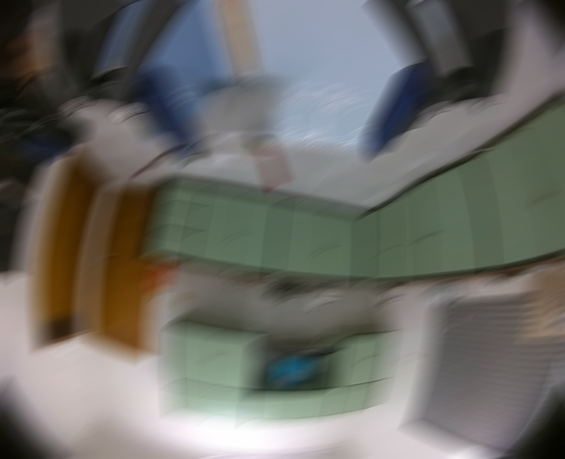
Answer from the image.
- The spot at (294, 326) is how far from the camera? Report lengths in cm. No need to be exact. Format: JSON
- {"estimate_cm": 226}
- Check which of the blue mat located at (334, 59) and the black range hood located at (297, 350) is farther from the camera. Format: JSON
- {"estimate": "black range hood"}
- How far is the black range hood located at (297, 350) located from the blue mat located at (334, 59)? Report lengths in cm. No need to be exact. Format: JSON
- {"estimate_cm": 216}
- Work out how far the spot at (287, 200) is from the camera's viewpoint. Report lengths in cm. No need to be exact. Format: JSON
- {"estimate_cm": 208}
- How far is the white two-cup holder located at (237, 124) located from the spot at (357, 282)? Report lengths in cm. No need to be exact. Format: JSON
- {"estimate_cm": 205}
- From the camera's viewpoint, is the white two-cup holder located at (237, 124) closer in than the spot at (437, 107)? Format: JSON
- {"estimate": false}
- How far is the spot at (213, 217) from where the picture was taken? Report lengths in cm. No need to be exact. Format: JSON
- {"estimate_cm": 186}
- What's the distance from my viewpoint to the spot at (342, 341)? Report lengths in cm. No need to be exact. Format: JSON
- {"estimate_cm": 194}
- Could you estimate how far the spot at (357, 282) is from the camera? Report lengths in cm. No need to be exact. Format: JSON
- {"estimate_cm": 202}
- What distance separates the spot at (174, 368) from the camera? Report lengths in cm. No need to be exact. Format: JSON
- {"estimate_cm": 146}
